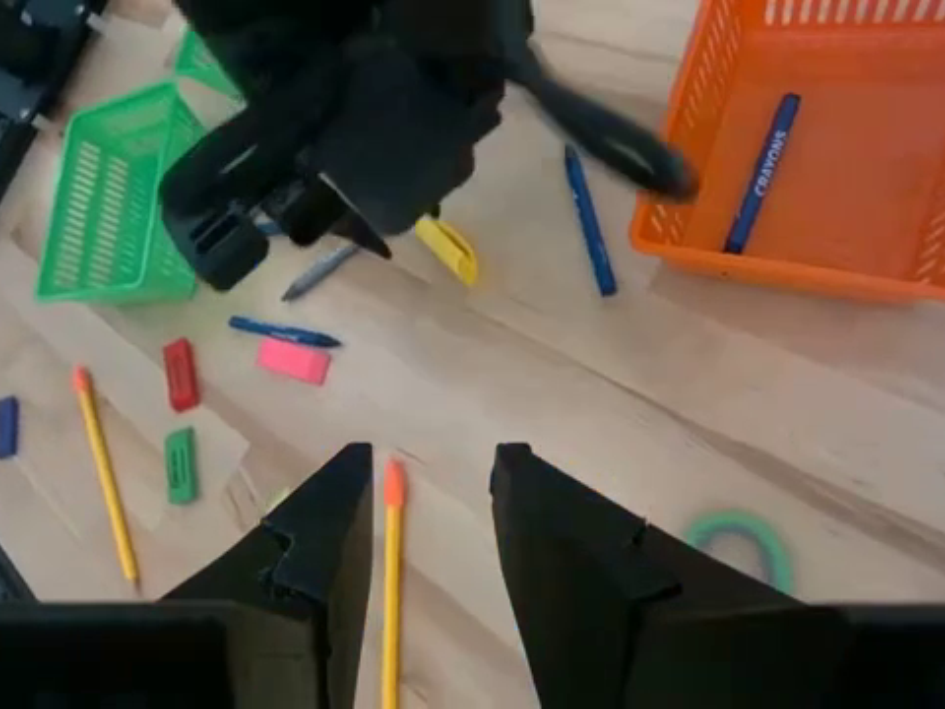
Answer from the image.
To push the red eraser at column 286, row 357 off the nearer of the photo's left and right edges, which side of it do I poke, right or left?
right
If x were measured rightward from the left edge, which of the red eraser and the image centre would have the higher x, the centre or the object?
the centre
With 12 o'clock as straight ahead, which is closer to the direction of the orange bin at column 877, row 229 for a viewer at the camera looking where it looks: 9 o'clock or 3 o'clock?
3 o'clock
